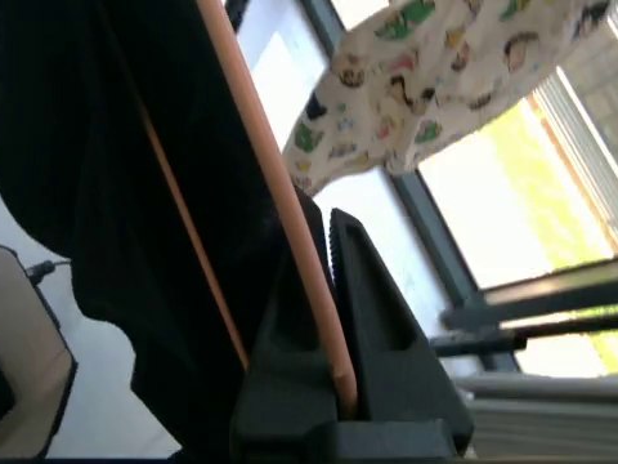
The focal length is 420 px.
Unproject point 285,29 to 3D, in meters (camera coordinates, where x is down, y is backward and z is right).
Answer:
(-0.788, -1.605, -0.094)

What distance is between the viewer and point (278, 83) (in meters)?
1.533

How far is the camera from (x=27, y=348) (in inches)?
29.36

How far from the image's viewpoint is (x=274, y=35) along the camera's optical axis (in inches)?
62.08

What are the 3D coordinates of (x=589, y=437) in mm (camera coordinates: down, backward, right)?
(629, -1293, 855)

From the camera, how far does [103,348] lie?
104.5cm

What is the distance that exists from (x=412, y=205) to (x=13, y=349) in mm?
1381

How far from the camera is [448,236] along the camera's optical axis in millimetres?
1693

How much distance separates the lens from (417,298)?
1.581m

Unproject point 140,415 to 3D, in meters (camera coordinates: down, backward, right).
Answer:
(0.473, -1.041, -0.433)

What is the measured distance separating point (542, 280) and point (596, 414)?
42.8 centimetres

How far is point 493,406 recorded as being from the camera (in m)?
1.491

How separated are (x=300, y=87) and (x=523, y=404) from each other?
1.366 metres

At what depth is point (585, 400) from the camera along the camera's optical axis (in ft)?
4.300

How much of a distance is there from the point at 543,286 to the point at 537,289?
0.022 m

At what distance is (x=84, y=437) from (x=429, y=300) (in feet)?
3.960

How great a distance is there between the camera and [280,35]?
158.9 centimetres

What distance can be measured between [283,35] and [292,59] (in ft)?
0.352
